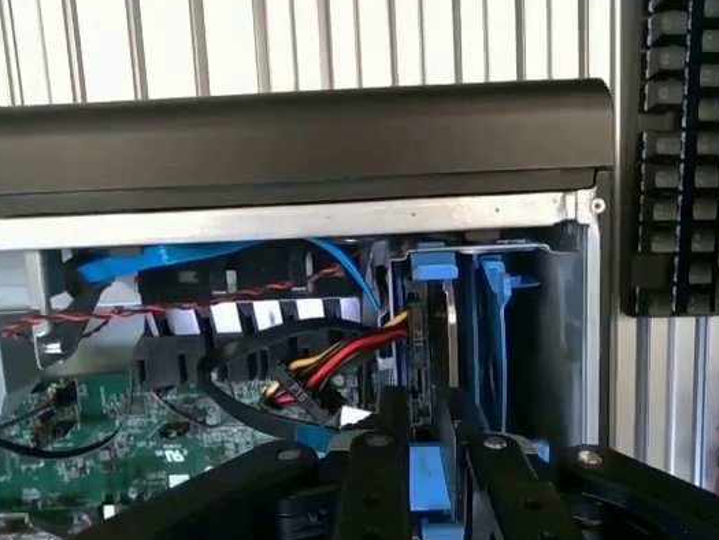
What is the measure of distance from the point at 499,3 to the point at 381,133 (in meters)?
0.215

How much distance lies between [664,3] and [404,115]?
0.224 meters

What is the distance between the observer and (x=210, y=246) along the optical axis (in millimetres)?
196

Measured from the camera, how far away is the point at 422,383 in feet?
0.682

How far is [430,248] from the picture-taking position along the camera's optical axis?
0.196 m

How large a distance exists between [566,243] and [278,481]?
14.1 centimetres

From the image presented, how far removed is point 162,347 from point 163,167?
0.120 m

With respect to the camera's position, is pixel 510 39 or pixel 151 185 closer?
pixel 151 185

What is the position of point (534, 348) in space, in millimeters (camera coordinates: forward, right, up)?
(254, 84, -38)

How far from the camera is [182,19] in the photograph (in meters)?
0.340

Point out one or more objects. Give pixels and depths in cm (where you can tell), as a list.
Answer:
- disk (429, 332): 20.4 cm
- flat blue cable (152, 261)

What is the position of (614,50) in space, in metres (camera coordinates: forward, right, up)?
(0.329, 0.162, 0.140)

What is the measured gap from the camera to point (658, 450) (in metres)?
0.371

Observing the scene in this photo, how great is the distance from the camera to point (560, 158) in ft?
0.568

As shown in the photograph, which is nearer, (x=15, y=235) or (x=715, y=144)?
(x=15, y=235)

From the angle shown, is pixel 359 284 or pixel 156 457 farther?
pixel 156 457

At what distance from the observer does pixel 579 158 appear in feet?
0.567

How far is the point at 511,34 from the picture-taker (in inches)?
13.11
